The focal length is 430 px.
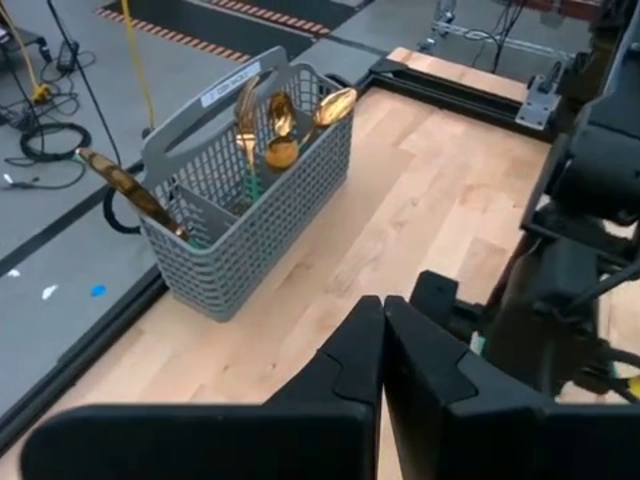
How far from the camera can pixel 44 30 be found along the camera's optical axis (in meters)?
2.770

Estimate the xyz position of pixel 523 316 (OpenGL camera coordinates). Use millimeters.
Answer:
(121, -46, -250)

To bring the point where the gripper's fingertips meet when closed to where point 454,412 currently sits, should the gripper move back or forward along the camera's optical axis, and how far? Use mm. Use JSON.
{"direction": "back", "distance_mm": 50}

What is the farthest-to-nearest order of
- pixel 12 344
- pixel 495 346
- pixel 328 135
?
pixel 12 344 > pixel 328 135 > pixel 495 346

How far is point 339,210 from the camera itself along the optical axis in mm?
630

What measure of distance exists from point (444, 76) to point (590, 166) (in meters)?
0.674

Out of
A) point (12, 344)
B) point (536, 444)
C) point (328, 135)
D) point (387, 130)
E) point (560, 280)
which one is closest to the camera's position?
point (536, 444)

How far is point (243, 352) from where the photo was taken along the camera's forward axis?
48.4 centimetres

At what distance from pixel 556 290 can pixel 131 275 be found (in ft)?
5.203

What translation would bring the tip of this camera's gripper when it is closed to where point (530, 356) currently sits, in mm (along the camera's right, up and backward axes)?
(114, -52, -151)

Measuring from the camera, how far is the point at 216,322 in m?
0.509

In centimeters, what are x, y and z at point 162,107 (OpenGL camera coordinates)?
(-81.3, 68.6, -228.1)

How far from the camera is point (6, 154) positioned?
2032mm

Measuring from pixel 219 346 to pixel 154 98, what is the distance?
217.8 cm

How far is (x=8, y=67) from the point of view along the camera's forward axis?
2438 millimetres

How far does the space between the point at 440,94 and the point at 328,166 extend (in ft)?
1.171

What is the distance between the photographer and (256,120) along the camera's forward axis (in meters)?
0.536

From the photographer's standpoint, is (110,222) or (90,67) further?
(90,67)

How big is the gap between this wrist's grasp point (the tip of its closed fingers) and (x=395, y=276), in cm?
45.1

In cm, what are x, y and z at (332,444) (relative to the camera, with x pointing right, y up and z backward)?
(0.1, -1.7, -3.5)

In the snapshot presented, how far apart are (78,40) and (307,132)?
9.258ft

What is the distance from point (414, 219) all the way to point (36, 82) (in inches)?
98.75

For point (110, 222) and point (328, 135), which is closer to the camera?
point (328, 135)

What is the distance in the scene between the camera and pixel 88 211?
180.3 cm

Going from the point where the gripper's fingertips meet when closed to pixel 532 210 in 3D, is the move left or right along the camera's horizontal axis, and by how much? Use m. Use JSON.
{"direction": "right", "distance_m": 0.126}

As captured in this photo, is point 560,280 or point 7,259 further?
point 7,259

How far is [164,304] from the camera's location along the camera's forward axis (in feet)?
1.726
